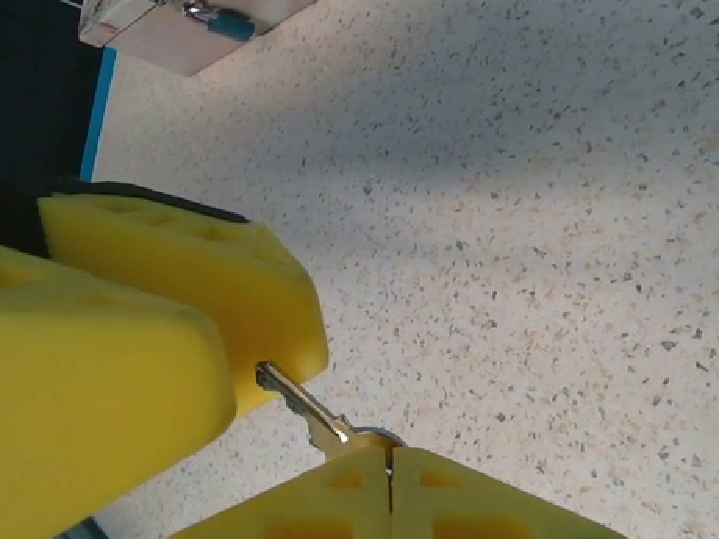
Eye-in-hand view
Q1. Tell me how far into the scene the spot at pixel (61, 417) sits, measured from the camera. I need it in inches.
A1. 2.6 inches.

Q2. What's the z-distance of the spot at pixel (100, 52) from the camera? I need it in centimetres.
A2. 73.5 centimetres.

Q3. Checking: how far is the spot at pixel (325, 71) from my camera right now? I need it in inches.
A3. 14.2 inches.

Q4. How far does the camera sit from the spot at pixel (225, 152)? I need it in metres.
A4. 0.442 metres.

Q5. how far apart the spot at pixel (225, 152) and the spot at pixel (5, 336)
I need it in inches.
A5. 15.5 inches.

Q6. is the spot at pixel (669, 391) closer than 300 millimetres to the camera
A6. Yes.

